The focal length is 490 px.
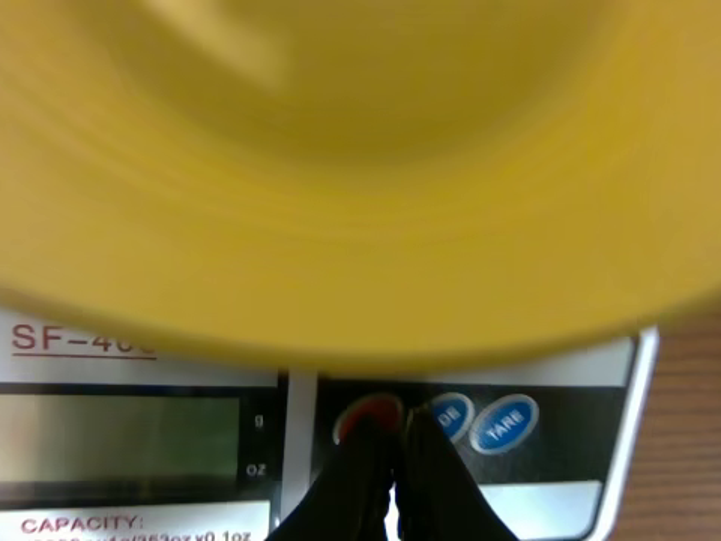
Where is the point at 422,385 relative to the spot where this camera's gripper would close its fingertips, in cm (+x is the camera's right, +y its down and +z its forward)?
(0.6, -1.1, 0.1)

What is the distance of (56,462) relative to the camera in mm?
91

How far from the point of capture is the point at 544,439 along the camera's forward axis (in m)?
0.102

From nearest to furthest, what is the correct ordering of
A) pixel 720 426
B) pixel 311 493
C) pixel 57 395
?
pixel 311 493, pixel 57 395, pixel 720 426

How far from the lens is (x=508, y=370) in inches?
3.83

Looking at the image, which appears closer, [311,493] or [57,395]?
[311,493]

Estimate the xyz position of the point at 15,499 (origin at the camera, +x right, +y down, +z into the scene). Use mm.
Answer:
(-61, 41, 91)

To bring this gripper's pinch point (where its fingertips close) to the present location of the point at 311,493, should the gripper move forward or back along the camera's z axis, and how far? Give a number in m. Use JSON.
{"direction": "back", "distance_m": 0.030}

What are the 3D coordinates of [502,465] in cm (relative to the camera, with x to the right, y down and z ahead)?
(3.1, 4.2, 10.2)

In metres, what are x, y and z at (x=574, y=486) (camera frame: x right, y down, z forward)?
(0.048, 0.049, 0.106)

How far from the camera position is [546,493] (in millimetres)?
106

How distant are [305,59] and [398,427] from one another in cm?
7.5

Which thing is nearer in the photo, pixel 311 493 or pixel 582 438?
pixel 311 493

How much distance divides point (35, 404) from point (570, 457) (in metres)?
0.105

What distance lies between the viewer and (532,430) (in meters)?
0.101

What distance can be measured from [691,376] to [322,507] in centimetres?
11.8

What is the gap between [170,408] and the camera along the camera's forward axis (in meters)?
0.091

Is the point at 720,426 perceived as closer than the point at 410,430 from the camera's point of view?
No

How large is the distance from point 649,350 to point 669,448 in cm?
4.8

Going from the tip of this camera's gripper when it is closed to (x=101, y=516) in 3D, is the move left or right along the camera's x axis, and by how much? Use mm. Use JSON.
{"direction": "left", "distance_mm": 55}

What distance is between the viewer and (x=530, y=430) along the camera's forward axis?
0.101 metres

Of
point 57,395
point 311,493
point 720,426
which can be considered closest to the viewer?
point 311,493

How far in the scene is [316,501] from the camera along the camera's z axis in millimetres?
63

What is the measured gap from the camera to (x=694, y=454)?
0.130m

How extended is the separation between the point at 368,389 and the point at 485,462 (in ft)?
0.102

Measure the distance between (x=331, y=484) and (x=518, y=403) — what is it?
0.163 ft

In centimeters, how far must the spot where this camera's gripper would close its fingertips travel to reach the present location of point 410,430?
0.4
